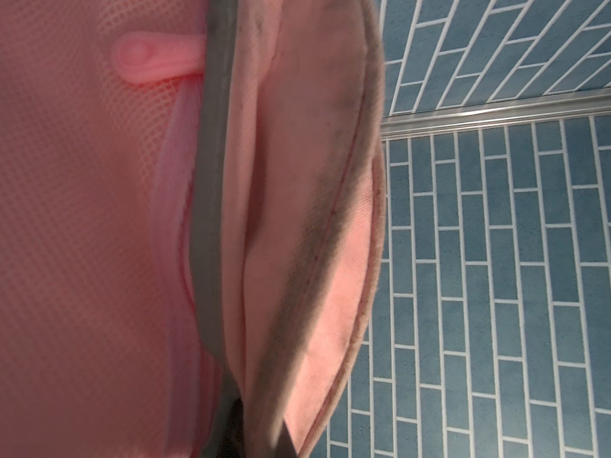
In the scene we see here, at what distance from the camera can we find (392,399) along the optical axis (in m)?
0.603

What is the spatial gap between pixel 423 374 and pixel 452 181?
355 millimetres

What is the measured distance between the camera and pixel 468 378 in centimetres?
58.8

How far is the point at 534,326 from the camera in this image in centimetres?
58.5

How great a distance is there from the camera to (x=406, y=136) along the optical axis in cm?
66.8

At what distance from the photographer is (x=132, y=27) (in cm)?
6.8

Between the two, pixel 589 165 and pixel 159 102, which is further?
pixel 589 165

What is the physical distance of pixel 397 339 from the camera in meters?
0.617

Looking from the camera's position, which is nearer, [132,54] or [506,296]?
[132,54]

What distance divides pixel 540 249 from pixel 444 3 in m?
0.429

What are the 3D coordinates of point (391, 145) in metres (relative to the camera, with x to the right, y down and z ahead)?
(0.173, -0.162, 0.673)

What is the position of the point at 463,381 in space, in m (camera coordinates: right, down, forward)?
(0.281, 0.263, 0.589)

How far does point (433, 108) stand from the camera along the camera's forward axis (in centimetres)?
63.1

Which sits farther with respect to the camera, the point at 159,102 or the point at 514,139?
the point at 514,139

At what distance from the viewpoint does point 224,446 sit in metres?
0.064

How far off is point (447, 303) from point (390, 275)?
0.355 feet

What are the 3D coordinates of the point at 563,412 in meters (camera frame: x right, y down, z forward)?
(0.418, 0.285, 0.560)

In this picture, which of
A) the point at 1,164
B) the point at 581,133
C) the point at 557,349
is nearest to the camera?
the point at 1,164

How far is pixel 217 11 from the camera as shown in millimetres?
69

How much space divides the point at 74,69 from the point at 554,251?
2.362ft

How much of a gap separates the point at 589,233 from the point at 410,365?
364 millimetres

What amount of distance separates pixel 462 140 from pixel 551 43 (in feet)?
0.601

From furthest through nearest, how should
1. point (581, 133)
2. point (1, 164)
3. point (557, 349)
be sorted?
point (581, 133) > point (557, 349) > point (1, 164)
